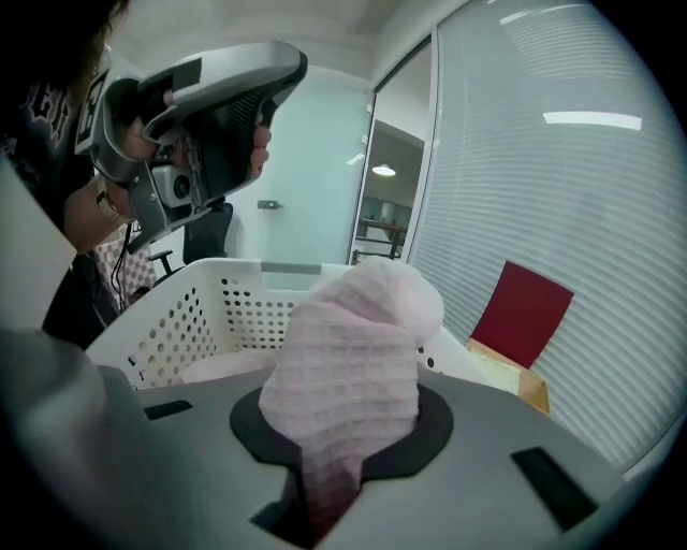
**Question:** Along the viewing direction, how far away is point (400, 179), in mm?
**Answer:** around 1819 mm

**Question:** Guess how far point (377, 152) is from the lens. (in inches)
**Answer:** around 62.9 in

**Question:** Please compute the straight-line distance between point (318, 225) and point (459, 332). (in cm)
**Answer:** around 145.9 cm

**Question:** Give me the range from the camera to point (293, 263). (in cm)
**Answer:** around 21.2 cm

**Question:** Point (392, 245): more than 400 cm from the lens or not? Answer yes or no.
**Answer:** no

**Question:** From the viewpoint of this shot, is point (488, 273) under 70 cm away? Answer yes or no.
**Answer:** yes

